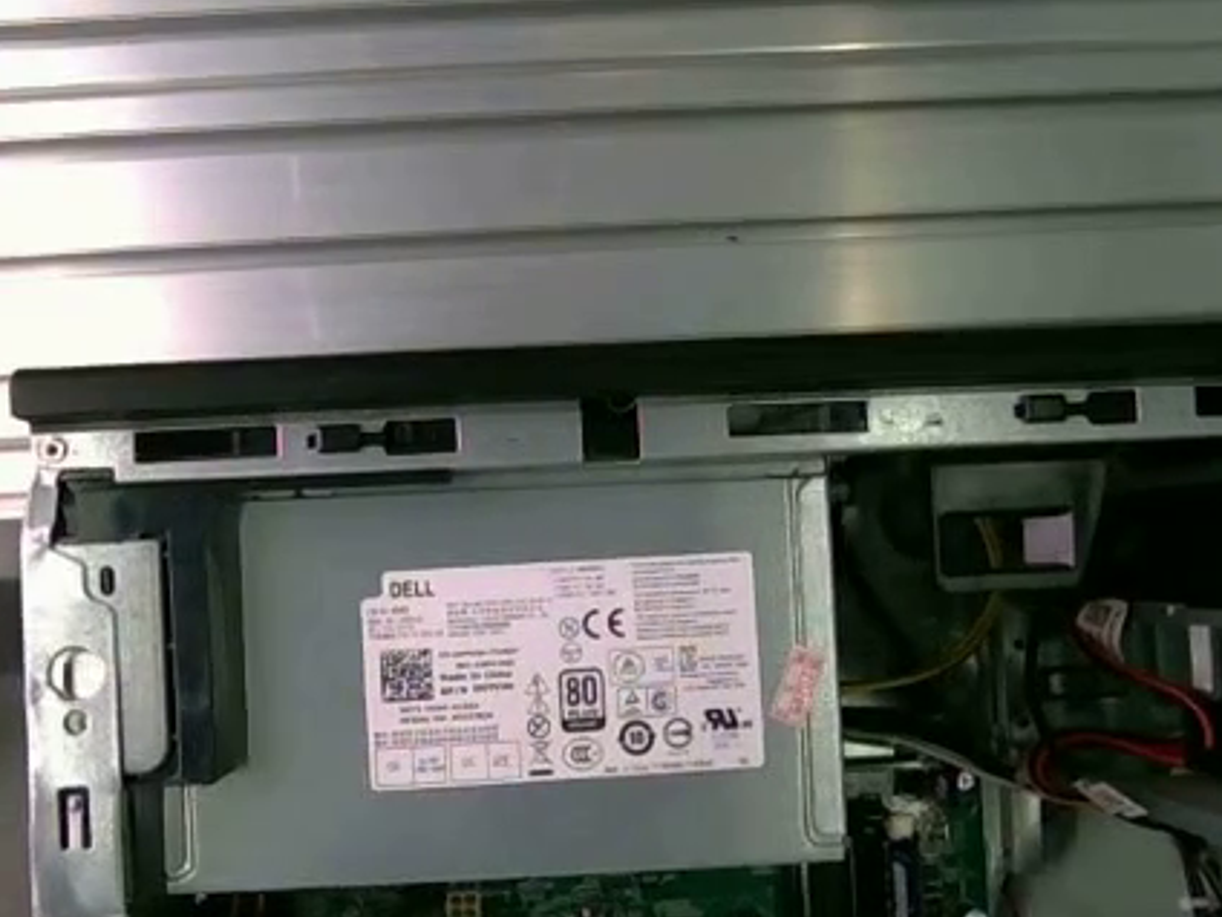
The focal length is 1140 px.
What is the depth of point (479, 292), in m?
0.384
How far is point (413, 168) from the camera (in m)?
0.384
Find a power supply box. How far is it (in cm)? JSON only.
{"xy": [508, 731], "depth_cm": 22.2}
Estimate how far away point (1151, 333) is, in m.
0.217
